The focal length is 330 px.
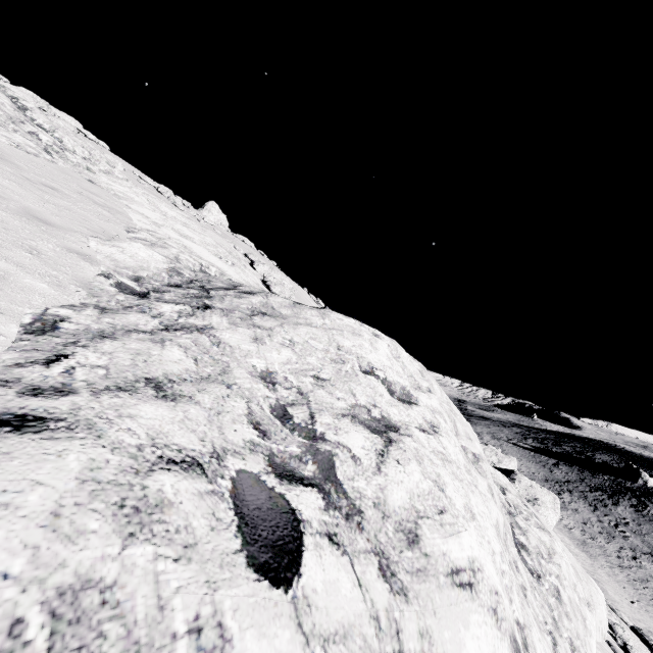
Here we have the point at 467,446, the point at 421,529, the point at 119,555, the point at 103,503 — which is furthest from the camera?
the point at 467,446

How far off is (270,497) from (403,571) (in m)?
1.59

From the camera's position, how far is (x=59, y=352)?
3.12 meters

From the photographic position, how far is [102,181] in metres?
12.7

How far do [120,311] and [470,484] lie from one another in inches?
225

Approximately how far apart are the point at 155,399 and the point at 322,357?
286 centimetres

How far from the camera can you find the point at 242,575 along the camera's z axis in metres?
2.17

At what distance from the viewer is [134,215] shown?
10656mm

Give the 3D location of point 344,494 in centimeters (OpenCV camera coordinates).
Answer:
(20, 186, 363)

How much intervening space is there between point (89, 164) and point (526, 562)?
1953cm

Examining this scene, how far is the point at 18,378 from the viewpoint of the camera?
2.68 m

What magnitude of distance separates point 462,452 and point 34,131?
17309 mm

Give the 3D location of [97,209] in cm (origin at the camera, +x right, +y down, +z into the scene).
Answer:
(-620, -316, 884)

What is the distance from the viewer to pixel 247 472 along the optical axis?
3.10 metres

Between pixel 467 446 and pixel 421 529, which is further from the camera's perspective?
pixel 467 446

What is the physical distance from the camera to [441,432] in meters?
5.67

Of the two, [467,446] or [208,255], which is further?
[208,255]

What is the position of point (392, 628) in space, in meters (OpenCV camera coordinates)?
(0.56, 2.57, 2.79)

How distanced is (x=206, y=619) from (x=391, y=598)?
1.87m

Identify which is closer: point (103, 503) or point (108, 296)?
point (103, 503)

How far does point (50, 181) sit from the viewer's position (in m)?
8.59

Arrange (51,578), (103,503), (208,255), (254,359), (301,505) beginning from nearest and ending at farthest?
(51,578) → (103,503) → (301,505) → (254,359) → (208,255)

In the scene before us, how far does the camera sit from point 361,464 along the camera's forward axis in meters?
4.02
